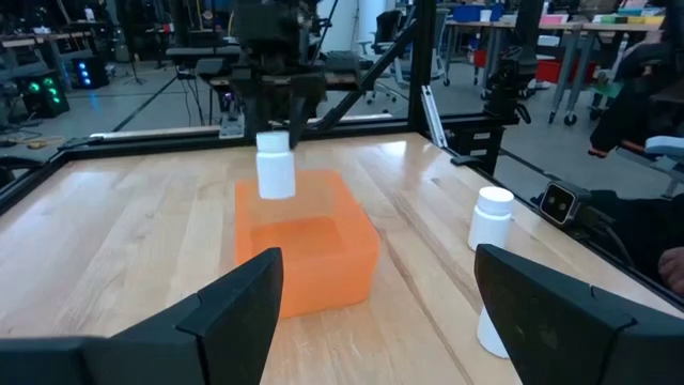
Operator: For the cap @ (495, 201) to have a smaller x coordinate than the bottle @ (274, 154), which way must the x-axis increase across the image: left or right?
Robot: left
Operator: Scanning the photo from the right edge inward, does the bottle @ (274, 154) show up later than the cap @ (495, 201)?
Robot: yes
